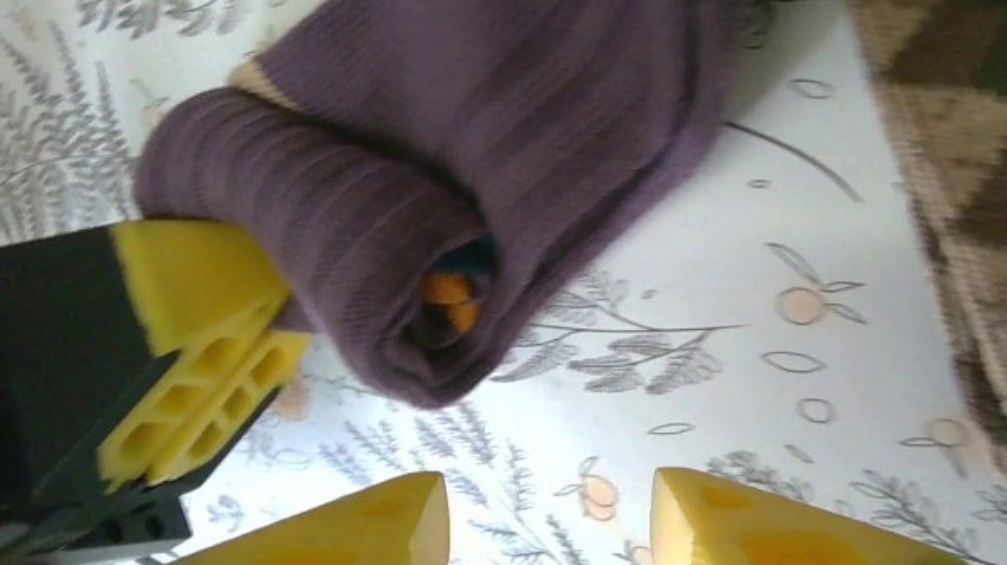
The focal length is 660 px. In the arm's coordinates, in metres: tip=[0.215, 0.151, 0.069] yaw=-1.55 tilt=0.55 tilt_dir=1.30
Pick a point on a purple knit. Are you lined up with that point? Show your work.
Purple knit: at (516, 79)
Spot straight below the gripper: (687, 344)
Offset right in the picture: about -0.030 m
Offset up in the picture: about 0.057 m
Picture right, in the arm's axes = (cos(yaw), sin(yaw)) = (cos(-1.55), sin(-1.55)) = (0.021, -1.000)
Picture up, in the arm's axes = (-sin(yaw), cos(yaw)) = (1.000, 0.021)
Move = offset right * picture right + offset up * picture up = -0.030 * (0.021, -1.000) + 0.057 * (1.000, 0.021) = (0.056, 0.031) m
New position = tip + move = (0.215, 0.151) + (0.056, 0.031) = (0.271, 0.182) m
Distance to move = sqrt(0.056^2 + 0.031^2) = 0.064 m
Lined up (within 0.02 m)? 0.064 >= 0.02, so no
